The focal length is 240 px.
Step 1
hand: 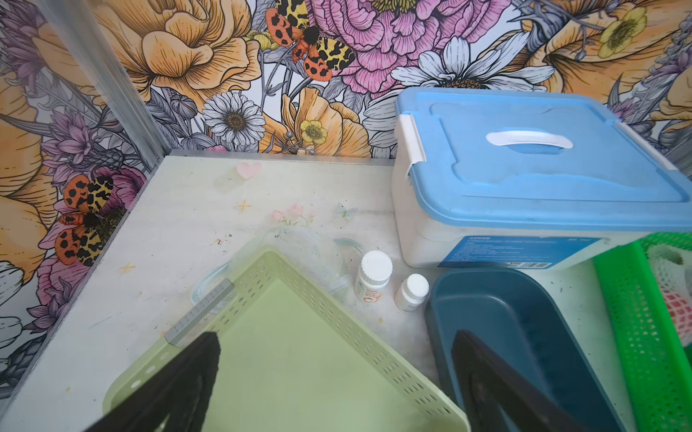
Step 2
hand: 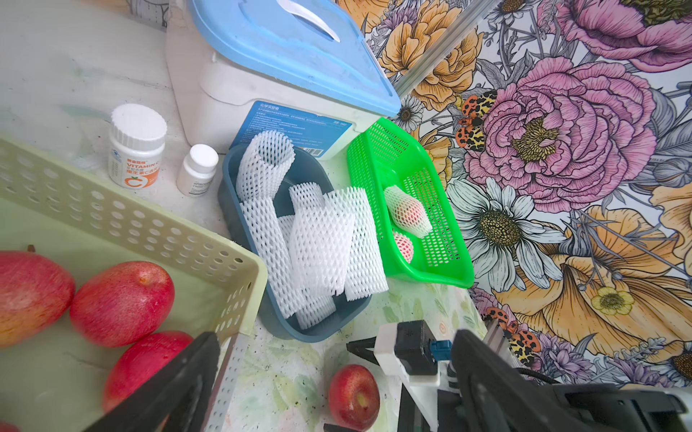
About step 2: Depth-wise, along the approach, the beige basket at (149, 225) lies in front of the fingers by 12.0 centimeters.
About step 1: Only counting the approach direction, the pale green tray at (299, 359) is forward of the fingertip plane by 13.9 centimeters.
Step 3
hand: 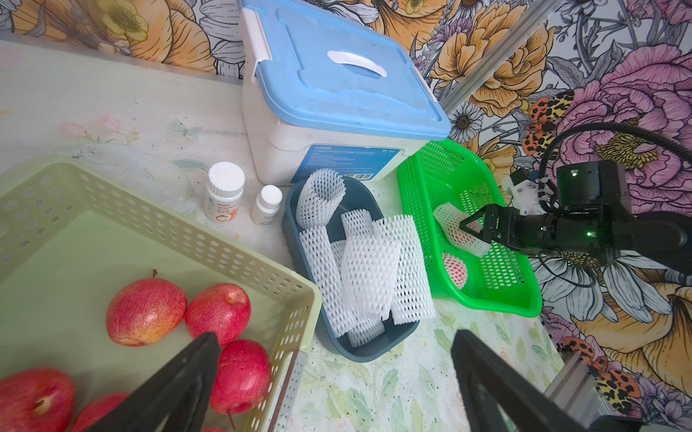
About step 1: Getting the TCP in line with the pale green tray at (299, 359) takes 5.1 centimeters left and 22.0 centimeters down.
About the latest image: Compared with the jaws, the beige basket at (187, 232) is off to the left.
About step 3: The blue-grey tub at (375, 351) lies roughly 23.1 centimeters from the fingertips.
